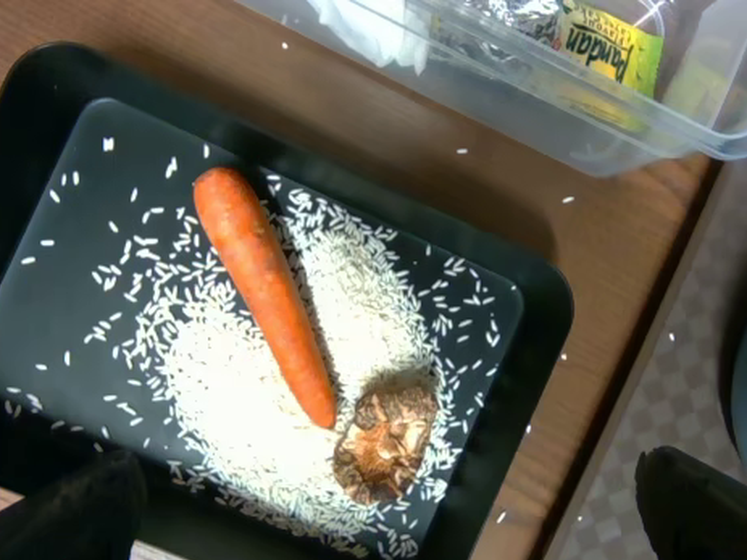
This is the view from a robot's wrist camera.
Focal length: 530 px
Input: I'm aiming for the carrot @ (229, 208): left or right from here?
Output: left
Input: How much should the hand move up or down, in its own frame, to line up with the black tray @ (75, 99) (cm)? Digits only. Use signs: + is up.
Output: 4.5
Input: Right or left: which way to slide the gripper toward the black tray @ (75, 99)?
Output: left
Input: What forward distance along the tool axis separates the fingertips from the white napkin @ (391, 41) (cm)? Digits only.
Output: 18.6
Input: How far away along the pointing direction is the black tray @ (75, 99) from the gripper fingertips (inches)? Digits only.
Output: 7.8
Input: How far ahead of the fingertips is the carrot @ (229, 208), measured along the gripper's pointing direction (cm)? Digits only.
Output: 16.1
